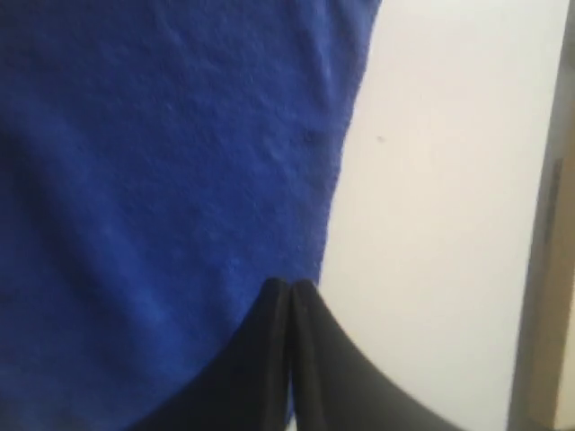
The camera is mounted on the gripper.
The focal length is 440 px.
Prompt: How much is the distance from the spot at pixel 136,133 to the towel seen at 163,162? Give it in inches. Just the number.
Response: 0.7

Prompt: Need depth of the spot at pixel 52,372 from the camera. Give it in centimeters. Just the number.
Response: 19.2

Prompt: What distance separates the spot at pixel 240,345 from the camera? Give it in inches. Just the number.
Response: 3.3

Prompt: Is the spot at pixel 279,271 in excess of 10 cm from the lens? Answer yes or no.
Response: Yes.

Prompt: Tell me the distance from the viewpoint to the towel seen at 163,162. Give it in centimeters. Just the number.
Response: 20.1

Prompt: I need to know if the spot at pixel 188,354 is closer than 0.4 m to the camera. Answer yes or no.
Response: Yes.

